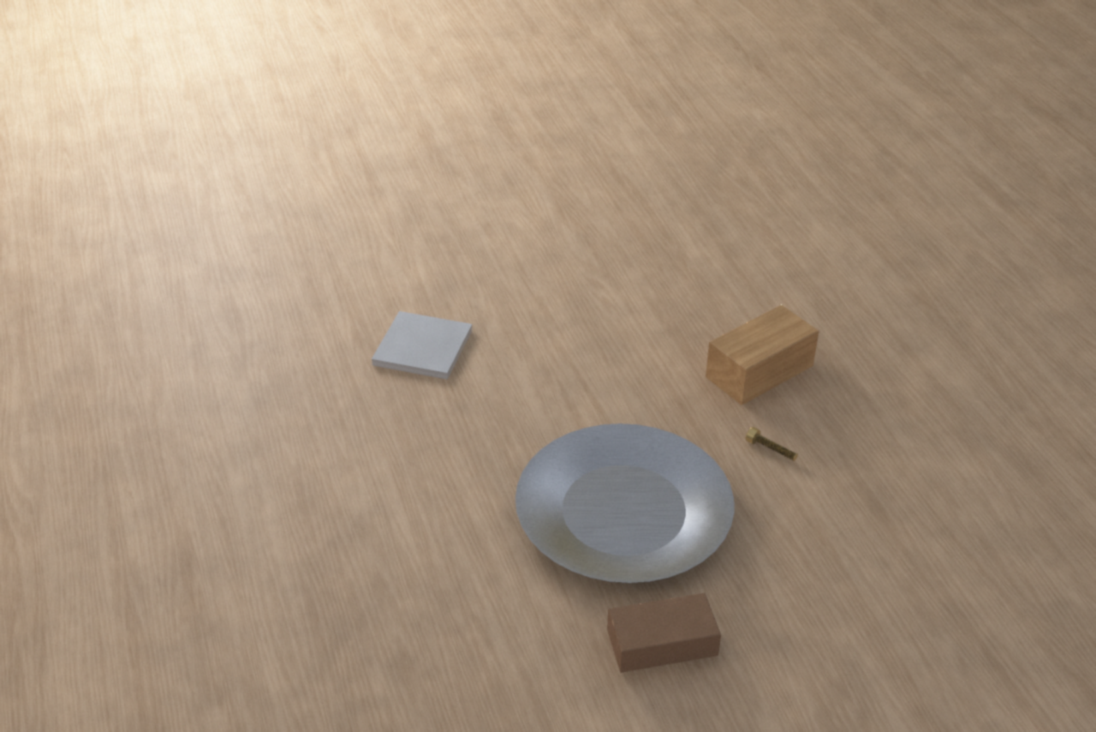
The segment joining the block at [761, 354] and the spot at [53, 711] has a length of 0.71 metres.
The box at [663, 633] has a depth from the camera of 1.09 metres.
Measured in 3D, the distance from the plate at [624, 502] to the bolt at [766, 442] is 0.16 metres.
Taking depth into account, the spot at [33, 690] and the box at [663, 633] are 0.50 metres apart.
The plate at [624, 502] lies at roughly 1.24 metres from the camera.
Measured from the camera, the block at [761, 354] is 1.33 metres away.
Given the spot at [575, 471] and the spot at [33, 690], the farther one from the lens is the spot at [575, 471].
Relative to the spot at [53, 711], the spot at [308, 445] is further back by 0.23 metres.
